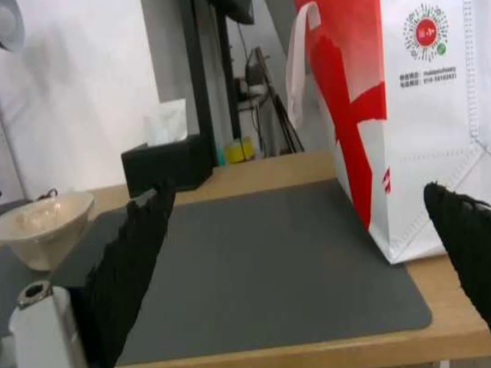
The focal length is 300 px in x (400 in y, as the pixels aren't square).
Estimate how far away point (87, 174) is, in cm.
98.3
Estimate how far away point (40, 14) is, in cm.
88.0
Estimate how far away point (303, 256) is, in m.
0.421
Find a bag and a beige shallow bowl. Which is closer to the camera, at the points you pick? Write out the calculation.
Bag: at (439, 65), depth ≈ 31.5 cm
Beige shallow bowl: at (28, 224), depth ≈ 55.7 cm
Comparison: 31.5 < 55.7
Answer: bag
